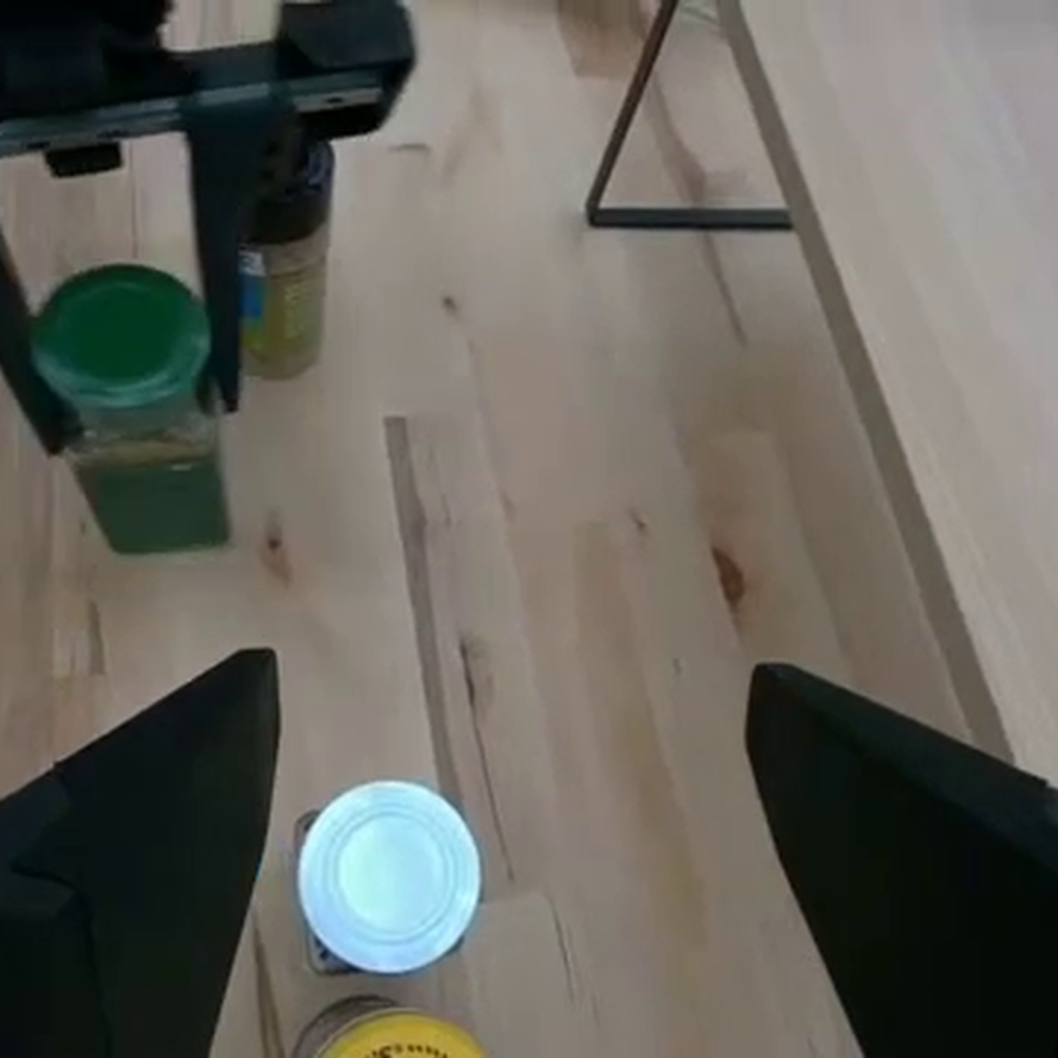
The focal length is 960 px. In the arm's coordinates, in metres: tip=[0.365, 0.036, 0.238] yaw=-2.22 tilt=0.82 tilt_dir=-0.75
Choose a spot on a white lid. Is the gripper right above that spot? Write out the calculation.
White lid: pixel (389, 880)
Going straight down, the gripper lands at: (409, 862)
Offset right in the picture ≈ -0.005 m
Offset up in the picture ≈ -0.004 m
Picture right, in the arm's axes = (cos(yaw), sin(yaw)) = (cos(-2.22), sin(-2.22)) = (-0.605, -0.797)
Picture up, in the arm's axes = (-sin(yaw), cos(yaw)) = (0.797, -0.605)
Move = offset right × picture right + offset up × picture up = -0.005 × (-0.605, -0.797) + (-0.004) × (0.797, -0.605) = (0.000, 0.006) m
Goal = tip + move = (0.365, 0.036) + (0.000, 0.006) = (0.365, 0.042) m
Distance to move = √(0.000² + 0.006²) = 0.006 m
Lined up (within 0.02 m)? 0.006 < 0.02, so yes
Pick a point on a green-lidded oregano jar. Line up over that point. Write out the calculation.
Green-lidded oregano jar: pixel (121, 333)
Going straight down, the gripper lands at: (409, 862)
Offset right in the picture ≈ -0.079 m
Offset up in the picture ≈ 0.124 m
Picture right, in the arm's axes = (cos(yaw), sin(yaw)) = (cos(-2.22), sin(-2.22)) = (-0.605, -0.797)
Picture up, in the arm's axes = (-sin(yaw), cos(yaw)) = (0.797, -0.605)
Move = offset right × picture right + offset up × picture up = -0.079 × (-0.605, -0.797) + 0.124 × (0.797, -0.605) = (0.147, -0.012) m
Goal = tip + move = (0.365, 0.036) + (0.147, -0.012) = (0.512, 0.024) m
Distance to move = √(0.147² + (-0.012)²) = 0.147 m
Lined up already (within 0.02 m)? 0.147 ≥ 0.02, so no
